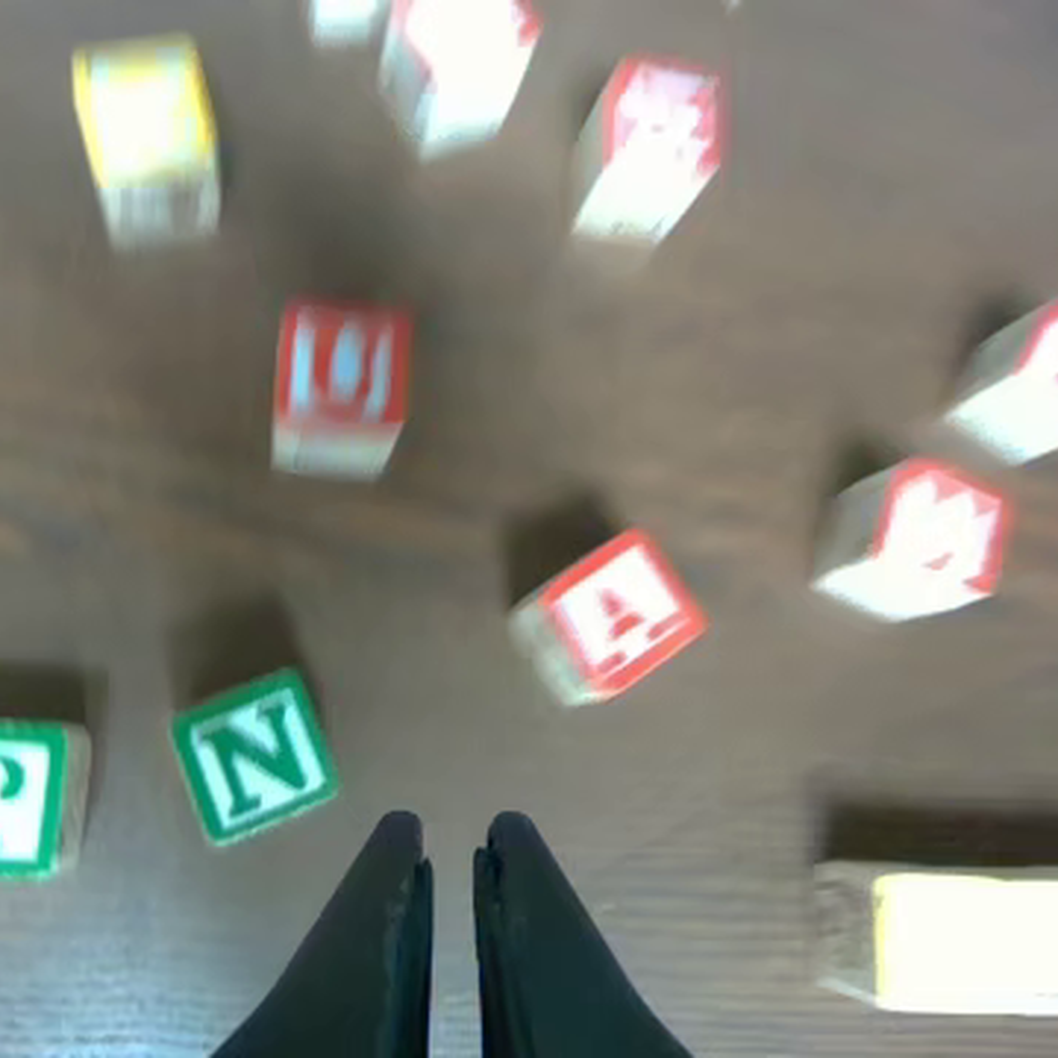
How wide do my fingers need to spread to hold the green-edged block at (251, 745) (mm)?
The green-edged block at (251, 745): about 29mm.

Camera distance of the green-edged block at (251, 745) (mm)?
The green-edged block at (251, 745) sits about 204mm away.

